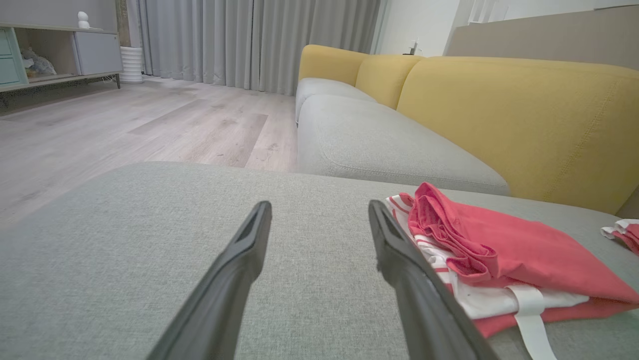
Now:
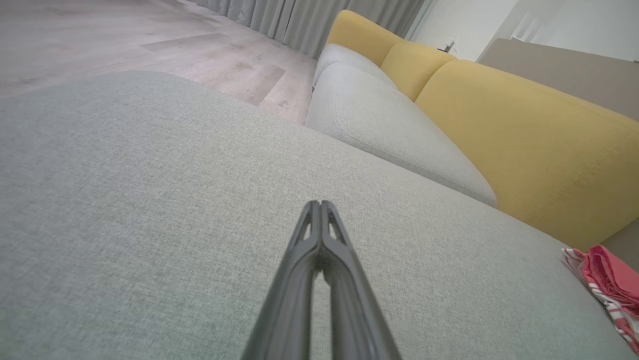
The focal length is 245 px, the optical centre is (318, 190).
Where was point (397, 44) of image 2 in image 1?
[364, 61]
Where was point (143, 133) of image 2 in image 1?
[124, 239]
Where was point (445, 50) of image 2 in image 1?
[410, 53]
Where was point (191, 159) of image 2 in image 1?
[175, 253]
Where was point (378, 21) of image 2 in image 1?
[341, 45]
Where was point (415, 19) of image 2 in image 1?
[374, 33]
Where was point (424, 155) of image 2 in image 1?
[419, 162]
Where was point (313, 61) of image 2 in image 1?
[292, 98]
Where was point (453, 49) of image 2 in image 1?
[417, 50]
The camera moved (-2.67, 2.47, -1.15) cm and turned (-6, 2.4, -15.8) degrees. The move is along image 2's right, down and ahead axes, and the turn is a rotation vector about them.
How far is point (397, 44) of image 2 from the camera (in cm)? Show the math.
Same point in image 1: (364, 61)
Lens distortion: small
Without the rotation = (364, 61) rotated by (6, -2.4, 15.8) degrees = (395, 45)
Parallax in x = 395 − 397 = -2 px, too small to triangulate
Depth by eye ≈ 230.1 cm
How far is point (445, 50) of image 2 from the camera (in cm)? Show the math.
Same point in image 1: (410, 53)
Lens distortion: small
Without the rotation = (410, 53) rotated by (6, -2.4, 15.8) degrees = (442, 52)
Parallax in x = 442 − 445 = -3 px, too small to triangulate
Depth by eye ≈ 203.3 cm
